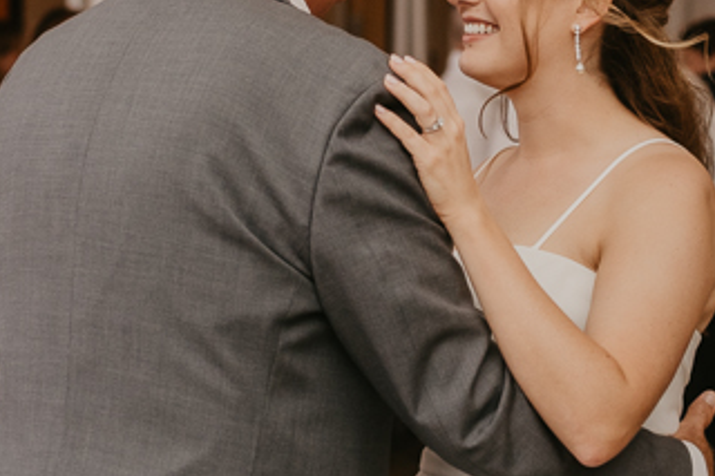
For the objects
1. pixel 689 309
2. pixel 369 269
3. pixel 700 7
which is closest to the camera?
pixel 369 269

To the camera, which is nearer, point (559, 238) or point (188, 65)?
point (188, 65)

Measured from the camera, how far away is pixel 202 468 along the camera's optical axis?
1.33 meters

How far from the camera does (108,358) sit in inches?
53.0

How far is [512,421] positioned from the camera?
1.39 meters

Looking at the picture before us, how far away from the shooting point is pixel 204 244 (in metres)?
1.32

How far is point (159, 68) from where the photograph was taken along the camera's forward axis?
1.34m

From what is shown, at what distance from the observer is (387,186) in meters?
1.33

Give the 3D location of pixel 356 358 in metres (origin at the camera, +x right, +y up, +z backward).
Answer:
(0.00, -0.10, -1.35)

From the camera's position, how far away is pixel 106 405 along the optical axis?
1351mm

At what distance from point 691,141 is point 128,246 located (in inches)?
32.9

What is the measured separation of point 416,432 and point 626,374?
0.74ft

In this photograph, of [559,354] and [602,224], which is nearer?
[559,354]

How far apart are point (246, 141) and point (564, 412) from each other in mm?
375

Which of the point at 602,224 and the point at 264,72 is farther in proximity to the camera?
the point at 602,224

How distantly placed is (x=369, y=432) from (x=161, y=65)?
37 cm

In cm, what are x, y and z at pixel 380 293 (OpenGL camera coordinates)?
(2, -5, -130)

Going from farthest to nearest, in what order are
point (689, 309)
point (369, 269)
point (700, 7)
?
point (700, 7) > point (689, 309) > point (369, 269)

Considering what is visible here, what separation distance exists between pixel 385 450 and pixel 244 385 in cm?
19

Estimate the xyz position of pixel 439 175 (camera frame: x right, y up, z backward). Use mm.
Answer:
(72, 55, -1390)

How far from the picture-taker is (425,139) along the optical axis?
1368 millimetres

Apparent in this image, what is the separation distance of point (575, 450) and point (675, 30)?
572 centimetres

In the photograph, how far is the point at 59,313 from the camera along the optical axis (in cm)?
137
